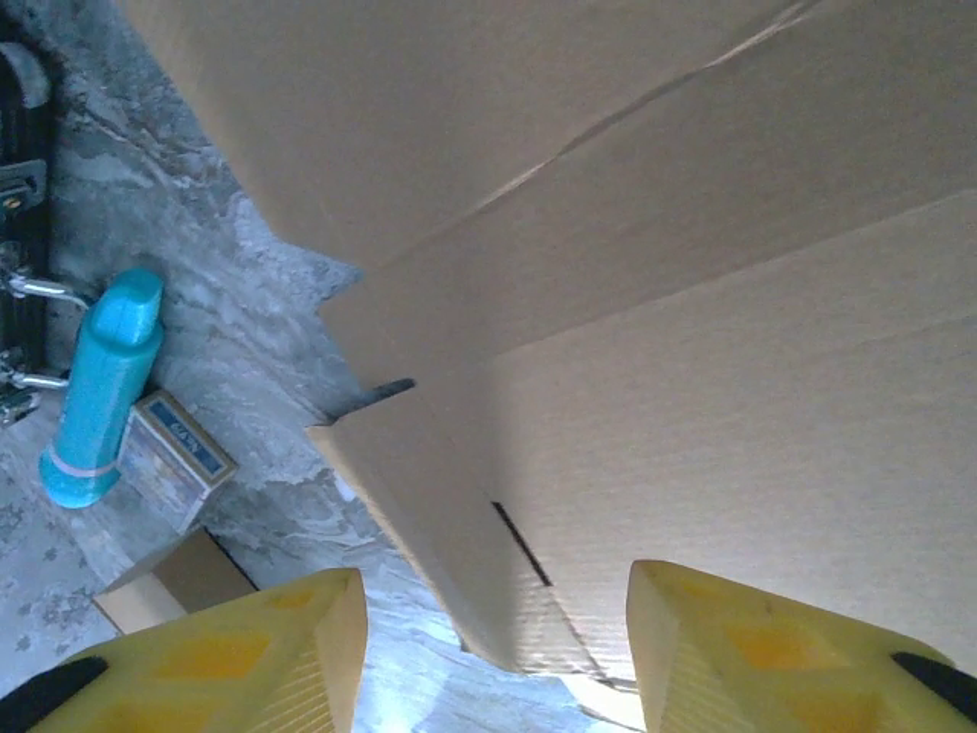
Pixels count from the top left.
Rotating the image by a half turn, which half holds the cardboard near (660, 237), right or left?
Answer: left
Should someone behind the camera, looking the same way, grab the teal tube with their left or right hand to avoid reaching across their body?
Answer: left
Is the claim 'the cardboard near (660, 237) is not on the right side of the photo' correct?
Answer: no
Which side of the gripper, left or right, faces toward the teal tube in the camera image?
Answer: left
